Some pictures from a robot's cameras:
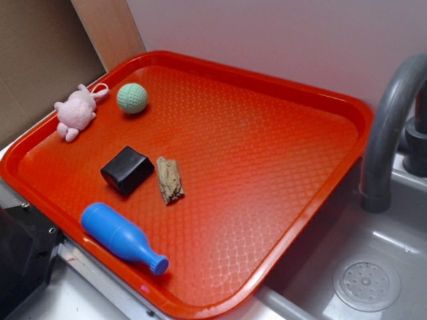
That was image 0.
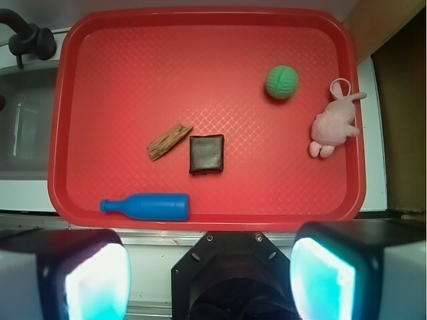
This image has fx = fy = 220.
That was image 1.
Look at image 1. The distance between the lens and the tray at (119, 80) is 309 millimetres.
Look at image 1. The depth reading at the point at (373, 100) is 296 millimetres.
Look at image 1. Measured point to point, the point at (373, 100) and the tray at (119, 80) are 363 millimetres apart.
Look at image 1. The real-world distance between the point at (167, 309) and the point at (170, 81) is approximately 308 millimetres.
